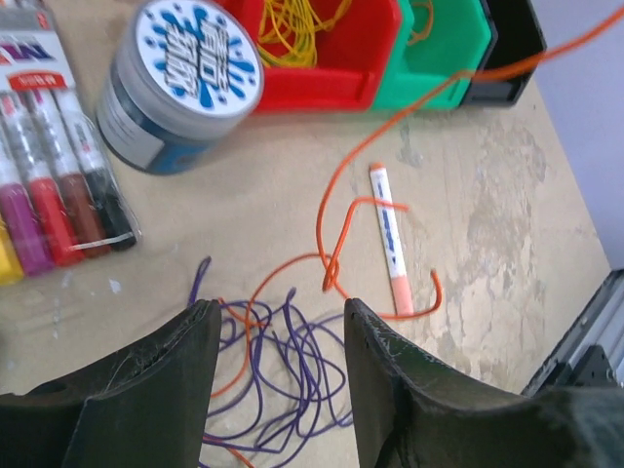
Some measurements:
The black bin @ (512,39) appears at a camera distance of 446 mm.
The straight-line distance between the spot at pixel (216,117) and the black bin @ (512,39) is 396 mm.
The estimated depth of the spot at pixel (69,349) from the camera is 188 mm.
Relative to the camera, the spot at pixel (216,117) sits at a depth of 184 mm.
